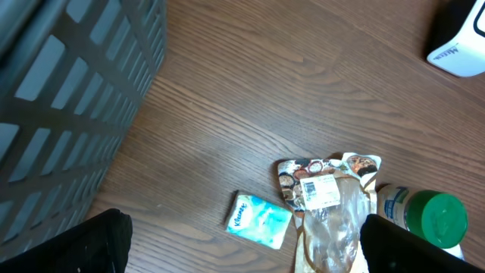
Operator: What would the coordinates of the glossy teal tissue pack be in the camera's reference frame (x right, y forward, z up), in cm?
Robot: (1.9, 31.0, -10.4)
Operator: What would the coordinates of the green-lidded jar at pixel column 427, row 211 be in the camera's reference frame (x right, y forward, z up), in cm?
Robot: (21.8, 28.9, -8.9)
